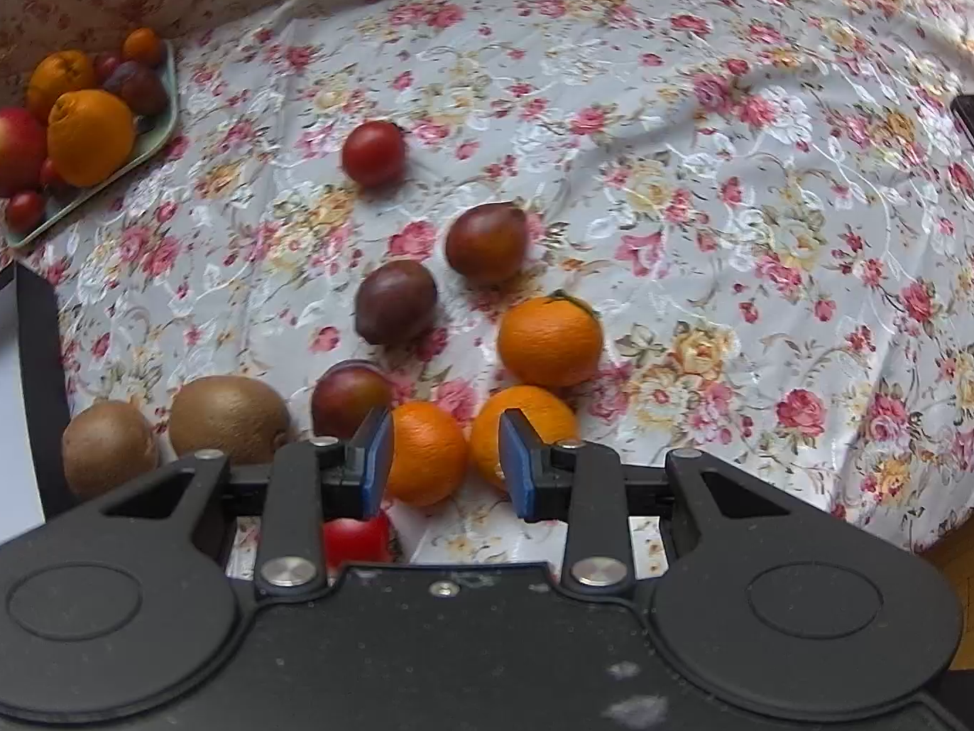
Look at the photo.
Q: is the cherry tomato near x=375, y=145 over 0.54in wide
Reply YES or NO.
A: YES
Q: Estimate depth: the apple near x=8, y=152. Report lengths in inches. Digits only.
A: 11.2
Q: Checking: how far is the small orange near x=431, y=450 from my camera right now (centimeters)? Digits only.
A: 18.5
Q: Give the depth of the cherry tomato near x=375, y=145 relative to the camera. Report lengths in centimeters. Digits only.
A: 25.6
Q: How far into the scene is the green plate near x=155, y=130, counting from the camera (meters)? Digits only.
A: 0.329
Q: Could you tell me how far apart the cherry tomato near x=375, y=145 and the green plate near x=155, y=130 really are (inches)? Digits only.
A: 7.7
